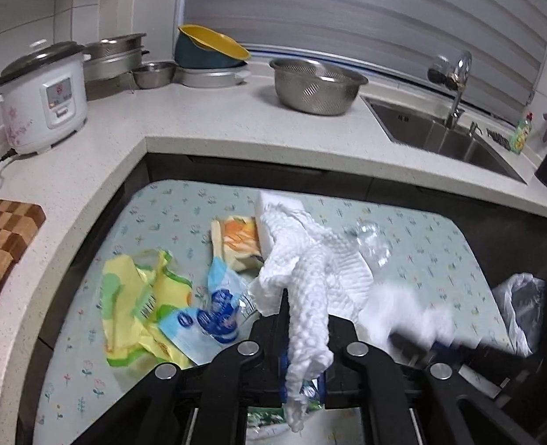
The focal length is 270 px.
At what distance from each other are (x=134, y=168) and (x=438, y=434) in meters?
0.575

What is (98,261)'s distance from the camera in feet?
1.183

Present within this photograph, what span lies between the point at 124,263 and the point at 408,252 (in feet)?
1.392

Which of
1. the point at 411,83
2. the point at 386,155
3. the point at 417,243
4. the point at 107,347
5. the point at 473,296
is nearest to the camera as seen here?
the point at 107,347

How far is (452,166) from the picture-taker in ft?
1.850

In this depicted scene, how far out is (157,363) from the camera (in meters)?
0.218

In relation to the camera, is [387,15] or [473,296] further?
[387,15]

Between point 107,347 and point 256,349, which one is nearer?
point 256,349

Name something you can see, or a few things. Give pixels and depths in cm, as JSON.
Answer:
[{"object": "crumpled white paper towel", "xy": [309, 287], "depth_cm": 10.1}, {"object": "blue-printed packet", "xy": [213, 314], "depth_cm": 26.9}]

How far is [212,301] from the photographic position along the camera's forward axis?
0.280m

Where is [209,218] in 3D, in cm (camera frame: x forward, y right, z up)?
(45.0, -10.9, 0.8)

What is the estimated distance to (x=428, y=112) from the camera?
0.935m

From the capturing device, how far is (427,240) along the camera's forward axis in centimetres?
44.7

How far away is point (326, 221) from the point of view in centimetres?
46.4

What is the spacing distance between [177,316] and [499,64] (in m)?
1.475

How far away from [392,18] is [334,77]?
1.475 ft

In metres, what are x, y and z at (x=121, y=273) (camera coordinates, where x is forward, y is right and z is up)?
(0.247, -0.159, -0.052)

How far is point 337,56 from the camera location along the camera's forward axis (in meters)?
0.885
